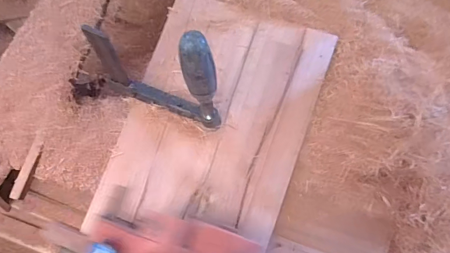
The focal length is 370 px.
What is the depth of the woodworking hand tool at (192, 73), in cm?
42.6
